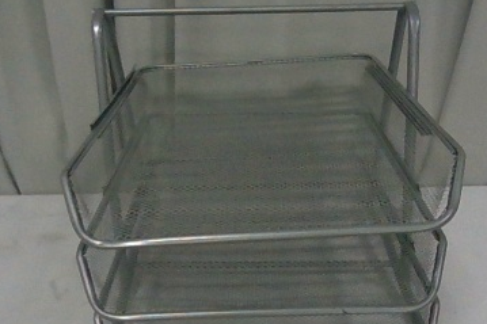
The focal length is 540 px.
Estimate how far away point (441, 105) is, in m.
0.663
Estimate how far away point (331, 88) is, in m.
0.652
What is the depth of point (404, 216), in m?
0.420
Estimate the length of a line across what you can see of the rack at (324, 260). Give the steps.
Physical span ≈ 24.9 cm
Edge pixels: (66, 196), (459, 187)
Span in the image = √((459 - 66)² + (196 - 187)²) = 393 px
